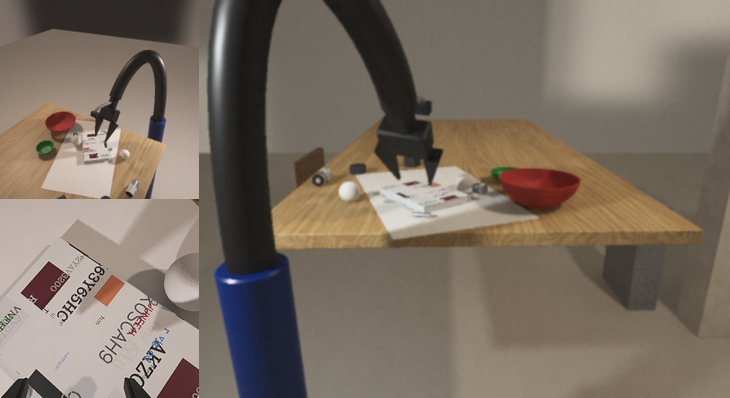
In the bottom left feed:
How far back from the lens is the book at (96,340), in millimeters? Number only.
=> 164
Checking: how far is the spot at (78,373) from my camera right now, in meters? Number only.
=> 0.156
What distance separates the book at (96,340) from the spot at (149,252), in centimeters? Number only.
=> 10.5
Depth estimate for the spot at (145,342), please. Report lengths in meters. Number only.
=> 0.163
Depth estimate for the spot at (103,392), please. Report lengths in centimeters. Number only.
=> 15.2
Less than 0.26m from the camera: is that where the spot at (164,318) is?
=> yep
